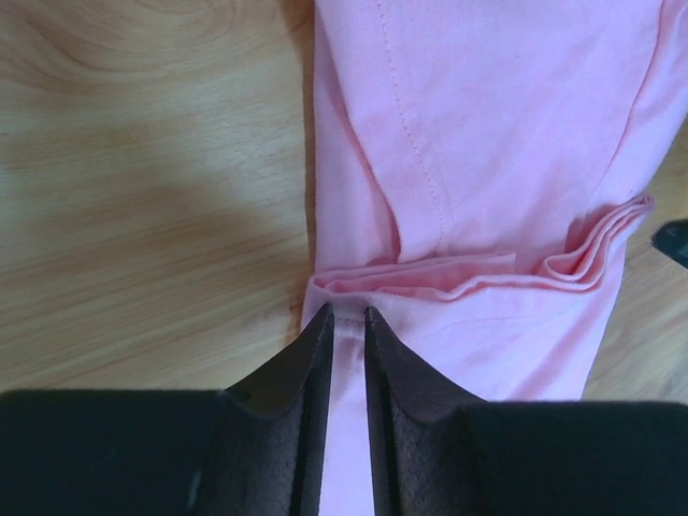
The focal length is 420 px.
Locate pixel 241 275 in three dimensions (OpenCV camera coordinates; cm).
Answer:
(-3.6, 0.5, 13.6)

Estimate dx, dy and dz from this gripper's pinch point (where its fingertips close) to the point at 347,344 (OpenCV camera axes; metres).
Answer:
(0.000, 0.011, 0.008)

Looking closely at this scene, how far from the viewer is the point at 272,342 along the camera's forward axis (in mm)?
155

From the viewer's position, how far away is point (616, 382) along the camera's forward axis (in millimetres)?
392

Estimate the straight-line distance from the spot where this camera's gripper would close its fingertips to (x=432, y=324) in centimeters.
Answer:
3.8

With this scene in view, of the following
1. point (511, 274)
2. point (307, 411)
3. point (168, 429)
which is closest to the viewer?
point (168, 429)

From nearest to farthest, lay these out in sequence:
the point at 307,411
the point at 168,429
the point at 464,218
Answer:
1. the point at 168,429
2. the point at 307,411
3. the point at 464,218

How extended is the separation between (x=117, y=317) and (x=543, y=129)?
0.170m

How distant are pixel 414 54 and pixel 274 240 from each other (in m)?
0.072

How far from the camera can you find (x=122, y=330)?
12.3 cm

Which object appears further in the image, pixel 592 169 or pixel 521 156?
pixel 592 169

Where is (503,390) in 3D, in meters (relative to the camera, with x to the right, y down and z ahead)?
(0.087, 0.074, 0.238)

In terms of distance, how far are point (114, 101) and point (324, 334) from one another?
3.08 inches

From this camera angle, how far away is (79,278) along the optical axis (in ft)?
0.364

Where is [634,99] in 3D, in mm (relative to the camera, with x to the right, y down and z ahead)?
(129, -74, 189)

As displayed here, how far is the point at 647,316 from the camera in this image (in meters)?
0.362

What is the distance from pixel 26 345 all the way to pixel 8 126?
5.7 cm

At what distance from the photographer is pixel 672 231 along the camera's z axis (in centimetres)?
21.5

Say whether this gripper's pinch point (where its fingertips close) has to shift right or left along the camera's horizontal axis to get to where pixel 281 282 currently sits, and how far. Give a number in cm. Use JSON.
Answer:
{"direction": "left", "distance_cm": 2.3}

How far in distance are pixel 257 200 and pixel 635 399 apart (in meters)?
0.502

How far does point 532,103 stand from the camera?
162 millimetres

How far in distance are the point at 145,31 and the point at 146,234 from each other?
1.99 inches

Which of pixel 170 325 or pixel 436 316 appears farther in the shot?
pixel 436 316

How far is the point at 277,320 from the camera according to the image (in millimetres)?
152

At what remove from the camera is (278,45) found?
113mm

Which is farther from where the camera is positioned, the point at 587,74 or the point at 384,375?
the point at 587,74

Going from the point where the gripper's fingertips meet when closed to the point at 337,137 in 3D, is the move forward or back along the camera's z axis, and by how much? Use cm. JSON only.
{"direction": "back", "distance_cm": 2.1}
